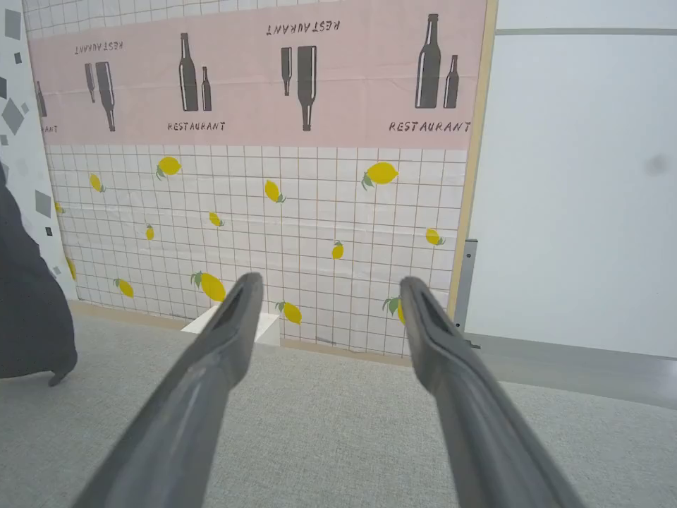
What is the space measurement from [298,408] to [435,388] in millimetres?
292

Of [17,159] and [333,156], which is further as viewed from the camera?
[17,159]

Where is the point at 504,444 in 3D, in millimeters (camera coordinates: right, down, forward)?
(28, 32, 60)

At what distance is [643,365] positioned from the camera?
0.974 meters

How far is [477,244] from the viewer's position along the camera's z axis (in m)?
0.979

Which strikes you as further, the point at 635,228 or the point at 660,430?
the point at 635,228

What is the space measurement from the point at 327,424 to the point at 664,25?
108.9 centimetres

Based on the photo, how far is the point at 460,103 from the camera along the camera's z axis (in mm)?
743

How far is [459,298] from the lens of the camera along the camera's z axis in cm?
102.6

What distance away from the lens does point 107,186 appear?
39.53 inches

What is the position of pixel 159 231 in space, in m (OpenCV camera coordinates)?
(-0.538, -0.069, 1.009)

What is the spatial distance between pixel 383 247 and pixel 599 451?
596 mm

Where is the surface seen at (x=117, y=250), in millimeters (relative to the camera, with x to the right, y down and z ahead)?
(-712, -12, 1068)

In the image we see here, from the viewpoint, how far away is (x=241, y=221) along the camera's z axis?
937mm

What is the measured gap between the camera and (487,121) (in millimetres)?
892

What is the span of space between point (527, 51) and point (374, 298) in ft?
2.310

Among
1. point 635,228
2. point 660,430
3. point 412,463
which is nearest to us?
point 412,463

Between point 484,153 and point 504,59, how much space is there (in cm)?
22.3

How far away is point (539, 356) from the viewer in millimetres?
1033

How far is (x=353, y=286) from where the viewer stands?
0.914m

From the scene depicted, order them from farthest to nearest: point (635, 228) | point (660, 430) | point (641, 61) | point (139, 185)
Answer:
1. point (139, 185)
2. point (635, 228)
3. point (641, 61)
4. point (660, 430)

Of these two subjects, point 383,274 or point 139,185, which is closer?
point 383,274

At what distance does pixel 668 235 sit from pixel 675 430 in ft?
2.416
